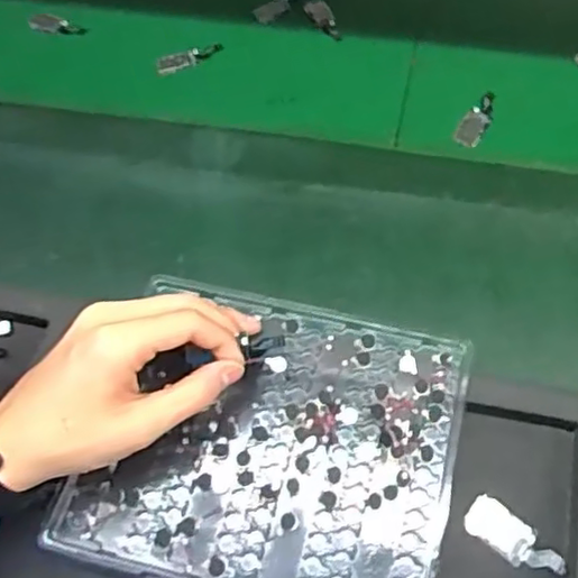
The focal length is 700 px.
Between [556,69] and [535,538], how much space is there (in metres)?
0.39

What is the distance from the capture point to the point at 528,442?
0.44m

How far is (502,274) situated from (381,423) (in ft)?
0.49

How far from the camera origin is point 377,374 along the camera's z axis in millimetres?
445

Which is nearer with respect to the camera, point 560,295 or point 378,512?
point 378,512

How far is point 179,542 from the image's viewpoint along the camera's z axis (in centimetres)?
42.6

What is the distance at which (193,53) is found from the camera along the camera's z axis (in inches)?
25.06

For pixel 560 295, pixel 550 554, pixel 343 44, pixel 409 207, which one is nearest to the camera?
pixel 550 554

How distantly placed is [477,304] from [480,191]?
97 millimetres

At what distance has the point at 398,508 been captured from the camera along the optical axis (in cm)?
41.5

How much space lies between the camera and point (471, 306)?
49.2 cm

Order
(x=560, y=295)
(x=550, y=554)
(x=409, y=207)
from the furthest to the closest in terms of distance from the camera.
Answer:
(x=409, y=207), (x=560, y=295), (x=550, y=554)

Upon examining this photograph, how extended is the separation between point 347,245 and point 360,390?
0.429ft

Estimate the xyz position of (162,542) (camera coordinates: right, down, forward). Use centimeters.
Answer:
(-6.7, 13.8, 42.8)

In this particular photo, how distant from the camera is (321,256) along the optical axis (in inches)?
21.01

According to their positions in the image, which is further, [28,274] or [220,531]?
[28,274]

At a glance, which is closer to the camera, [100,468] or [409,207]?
[100,468]

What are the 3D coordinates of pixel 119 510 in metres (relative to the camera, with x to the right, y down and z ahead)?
(-0.093, 0.123, 0.441)

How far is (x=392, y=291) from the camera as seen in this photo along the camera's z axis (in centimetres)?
50.9

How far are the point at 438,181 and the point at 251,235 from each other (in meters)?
0.15

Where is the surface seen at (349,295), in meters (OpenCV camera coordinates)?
(0.046, 0.004, 0.516)

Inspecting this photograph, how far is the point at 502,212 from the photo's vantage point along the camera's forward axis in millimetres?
521

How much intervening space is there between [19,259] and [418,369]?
0.30 metres
